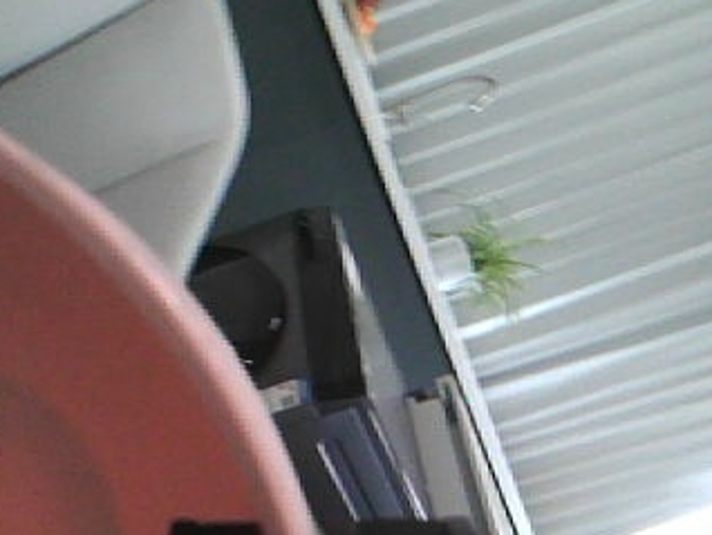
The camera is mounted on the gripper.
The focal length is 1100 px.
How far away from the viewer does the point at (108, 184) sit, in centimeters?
Estimated at 103.7cm.
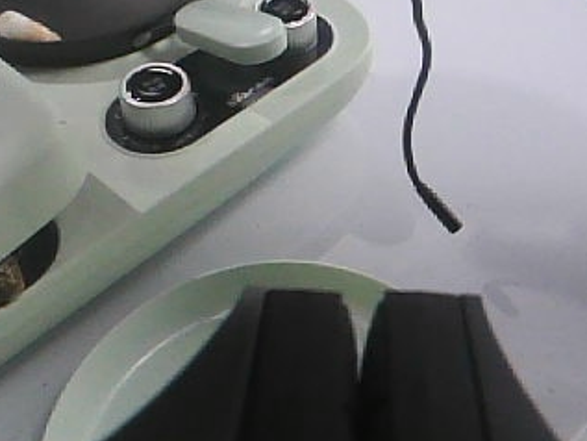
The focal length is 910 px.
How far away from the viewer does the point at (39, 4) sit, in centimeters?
Estimated at 50.7cm.
